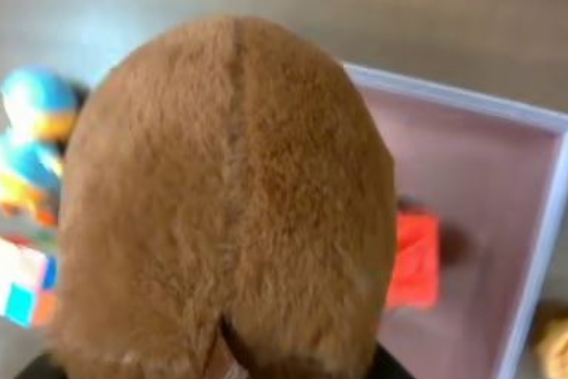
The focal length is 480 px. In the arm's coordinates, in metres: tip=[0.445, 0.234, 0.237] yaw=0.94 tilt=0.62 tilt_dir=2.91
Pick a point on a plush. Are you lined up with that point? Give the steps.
Plush: pixel (225, 205)
Where the gripper would land, going straight down: (219, 320)
Gap right in the picture ≈ 0.006 m
Gap up in the picture ≈ 0.023 m
Picture right, in the arm's axes = (cos(yaw), sin(yaw)) = (cos(0.94), sin(0.94)) = (0.590, 0.808)
Picture up, in the arm's axes = (-sin(yaw), cos(yaw)) = (-0.808, 0.590)
Move = gap right · picture right + gap up · picture up = 0.006 · (0.590, 0.808) + 0.023 · (-0.808, 0.590) = (-0.015, 0.018) m
New position = tip + move = (0.445, 0.234) + (-0.015, 0.018) = (0.430, 0.252) m
Distance to move = √((-0.015)² + 0.018²) = 0.023 m
Lined up (within 0.02 m)? 0.023 ≥ 0.02, so no
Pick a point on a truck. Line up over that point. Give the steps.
Truck: pixel (414, 256)
Where the gripper would land, going straight down: (219, 320)
Gap right in the picture ≈ 0.054 m
Gap up in the picture ≈ 0.000 m
Picture right, in the arm's axes = (cos(yaw), sin(yaw)) = (cos(0.94), sin(0.94)) = (0.590, 0.808)
Picture up, in the arm's axes = (-sin(yaw), cos(yaw)) = (-0.808, 0.590)
Move = gap right · picture right + gap up · picture up = 0.054 · (0.590, 0.808) + 0.000 · (-0.808, 0.590) = (0.032, 0.044) m
New position = tip + move = (0.445, 0.234) + (0.032, 0.044) = (0.477, 0.278) m
Distance to move = √(0.032² + 0.044²) = 0.054 m
Lined up to begin with (within 0.02 m)? 0.054 ≥ 0.02, so no
